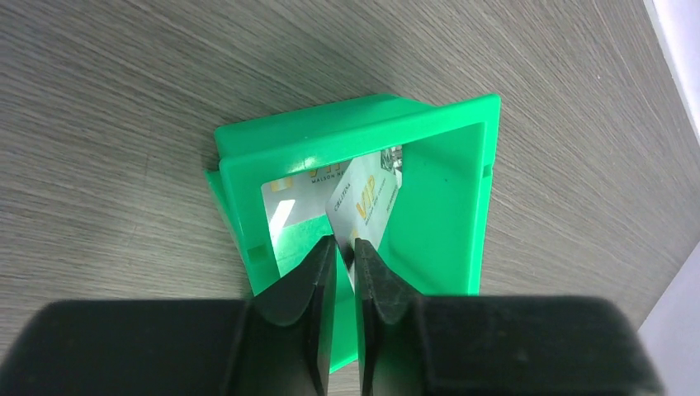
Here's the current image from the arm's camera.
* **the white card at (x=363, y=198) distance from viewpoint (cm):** 16.9
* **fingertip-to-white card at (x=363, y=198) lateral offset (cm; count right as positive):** 1.0
